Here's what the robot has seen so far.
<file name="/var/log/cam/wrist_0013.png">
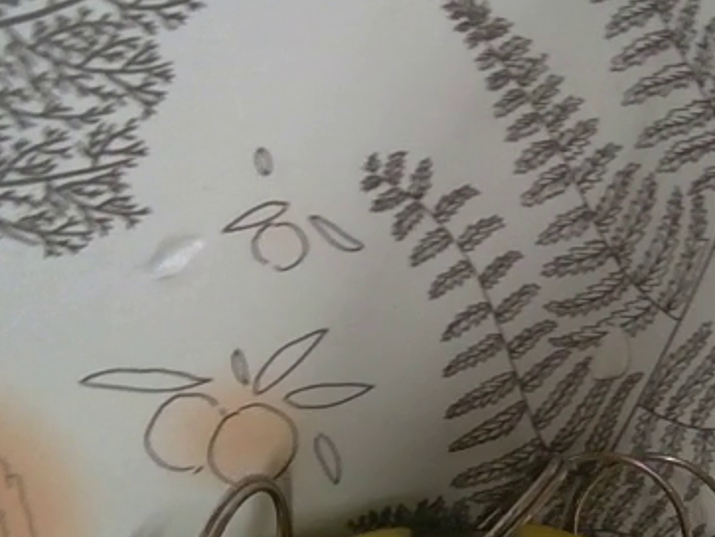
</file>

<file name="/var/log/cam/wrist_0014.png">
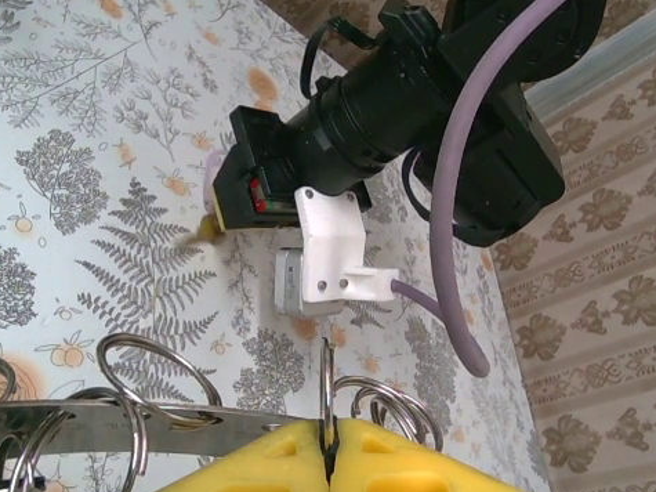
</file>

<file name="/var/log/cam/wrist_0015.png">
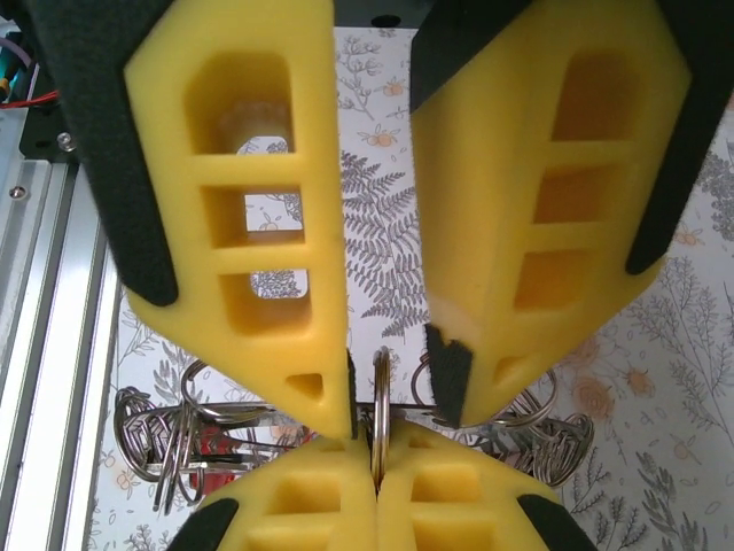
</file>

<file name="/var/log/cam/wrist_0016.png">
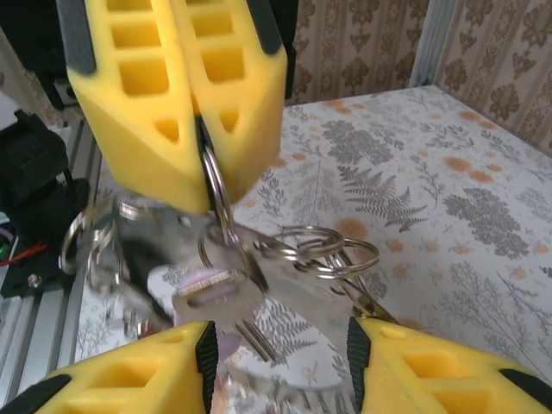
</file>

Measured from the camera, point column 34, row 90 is 60.4 centimetres away.
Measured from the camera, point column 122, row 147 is 7.9 centimetres away.
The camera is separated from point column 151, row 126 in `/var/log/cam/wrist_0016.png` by 7.2 centimetres.
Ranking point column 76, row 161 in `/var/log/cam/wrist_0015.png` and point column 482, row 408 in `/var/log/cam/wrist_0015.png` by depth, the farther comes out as point column 76, row 161 in `/var/log/cam/wrist_0015.png`.
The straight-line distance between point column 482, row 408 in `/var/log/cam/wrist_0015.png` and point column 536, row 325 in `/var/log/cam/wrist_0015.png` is 1.7 centimetres.
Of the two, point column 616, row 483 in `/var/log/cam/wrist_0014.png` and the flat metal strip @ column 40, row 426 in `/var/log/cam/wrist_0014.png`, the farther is point column 616, row 483 in `/var/log/cam/wrist_0014.png`.
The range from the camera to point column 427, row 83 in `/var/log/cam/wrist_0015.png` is 8.9 centimetres.
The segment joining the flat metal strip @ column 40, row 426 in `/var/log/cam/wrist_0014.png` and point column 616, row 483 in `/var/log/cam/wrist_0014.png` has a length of 66.5 centimetres.
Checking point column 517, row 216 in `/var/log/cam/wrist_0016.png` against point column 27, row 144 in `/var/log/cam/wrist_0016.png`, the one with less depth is point column 27, row 144 in `/var/log/cam/wrist_0016.png`.
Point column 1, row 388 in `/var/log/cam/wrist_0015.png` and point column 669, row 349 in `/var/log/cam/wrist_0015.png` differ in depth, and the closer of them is point column 1, row 388 in `/var/log/cam/wrist_0015.png`.
